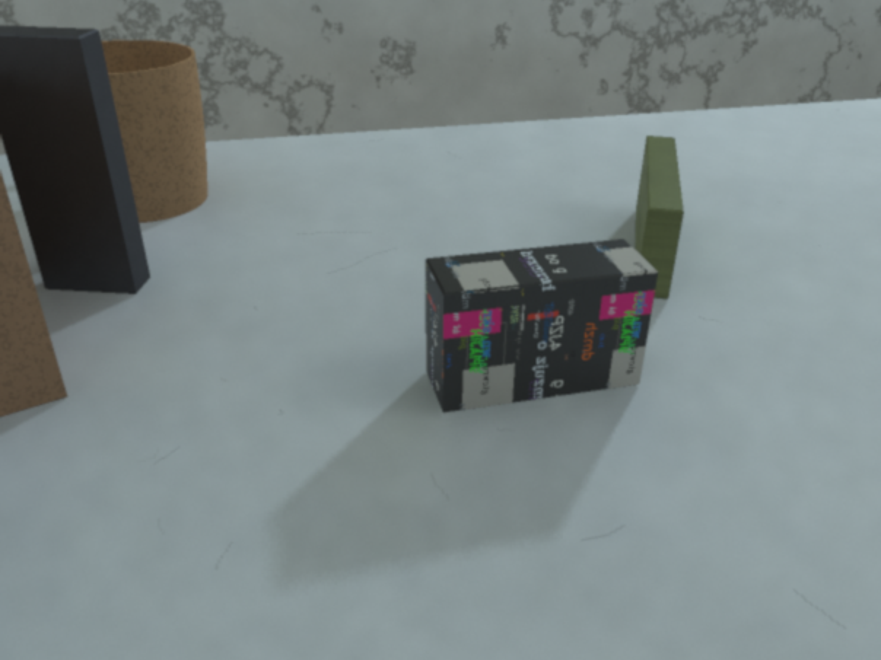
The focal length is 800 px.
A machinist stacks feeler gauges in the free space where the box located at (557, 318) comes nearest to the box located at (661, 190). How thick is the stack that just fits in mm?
47 millimeters

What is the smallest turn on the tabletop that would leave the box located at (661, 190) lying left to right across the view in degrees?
78 degrees

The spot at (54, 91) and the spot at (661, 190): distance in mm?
253 millimeters

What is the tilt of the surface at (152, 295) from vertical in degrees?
90 degrees

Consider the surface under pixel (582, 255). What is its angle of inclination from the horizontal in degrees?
0 degrees

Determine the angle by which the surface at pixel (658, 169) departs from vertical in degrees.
90 degrees

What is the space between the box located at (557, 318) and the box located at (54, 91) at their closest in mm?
142 millimeters

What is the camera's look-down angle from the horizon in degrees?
31 degrees

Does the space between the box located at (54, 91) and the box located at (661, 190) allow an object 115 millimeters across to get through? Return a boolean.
true

